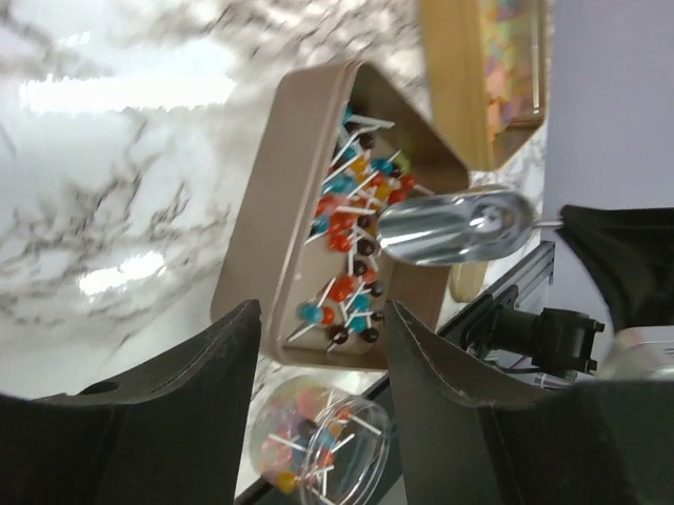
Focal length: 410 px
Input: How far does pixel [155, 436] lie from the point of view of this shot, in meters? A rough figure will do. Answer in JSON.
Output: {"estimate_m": 0.06}
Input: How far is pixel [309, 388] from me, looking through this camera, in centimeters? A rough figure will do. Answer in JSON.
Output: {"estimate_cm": 31}
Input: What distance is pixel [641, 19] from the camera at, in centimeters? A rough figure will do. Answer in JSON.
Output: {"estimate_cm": 63}
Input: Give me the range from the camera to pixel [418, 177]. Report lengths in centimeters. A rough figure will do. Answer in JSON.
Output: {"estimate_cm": 38}
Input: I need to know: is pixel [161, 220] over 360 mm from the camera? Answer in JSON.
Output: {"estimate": false}
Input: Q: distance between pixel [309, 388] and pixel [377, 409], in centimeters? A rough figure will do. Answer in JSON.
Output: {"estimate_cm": 6}
